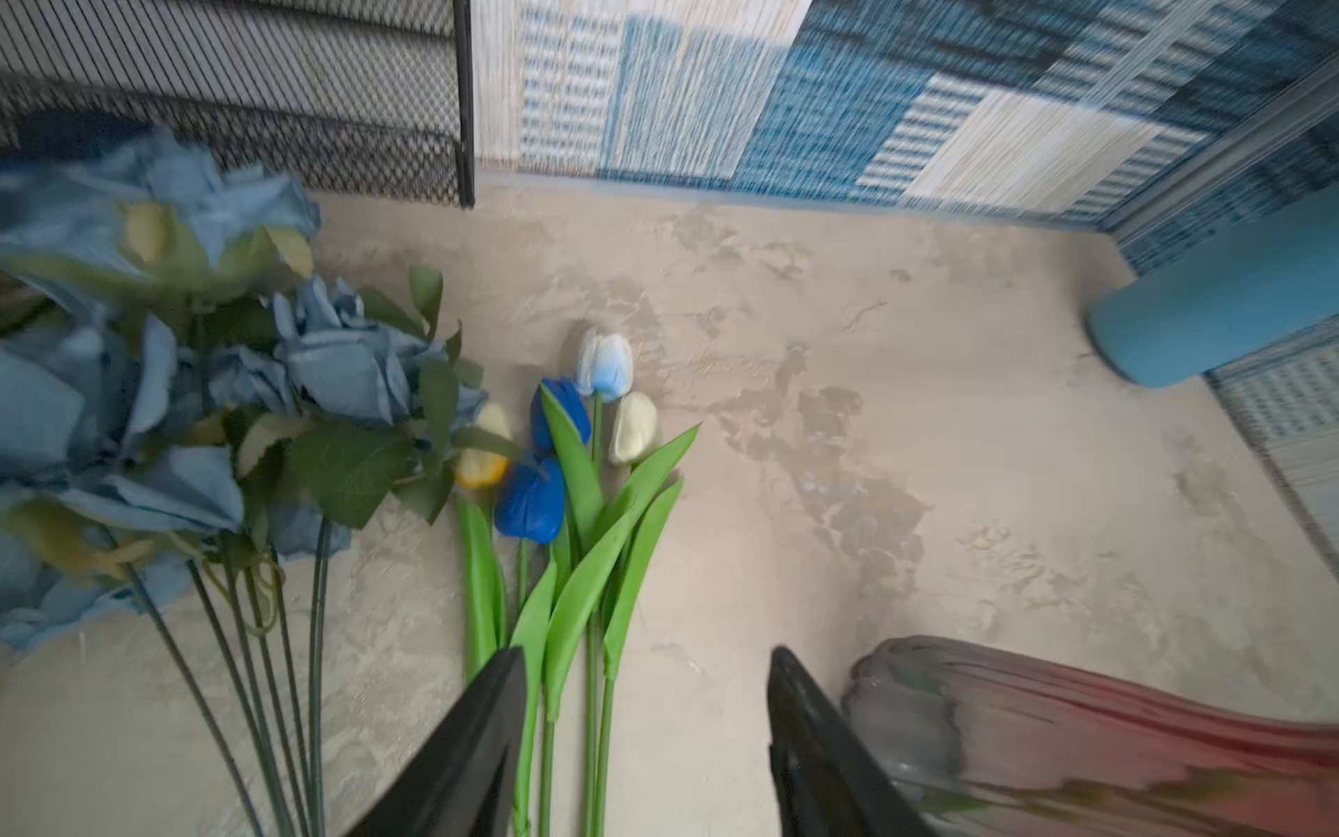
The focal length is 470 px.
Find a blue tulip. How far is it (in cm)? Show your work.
Position in the image: (532, 498)
Endpoints: (501, 490), (565, 505)
Apparent size = √((565 - 501)² + (505 - 490)²) = 66 px
True size ≈ 3.3 cm
Depth = focal length · true size / apparent size = 470 · 3.3 / 66 = 23.5 cm
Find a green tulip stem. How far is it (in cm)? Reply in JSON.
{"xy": [551, 722], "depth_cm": 22.9}
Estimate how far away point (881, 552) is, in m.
0.32
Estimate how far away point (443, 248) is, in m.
0.32
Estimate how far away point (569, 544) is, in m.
0.25
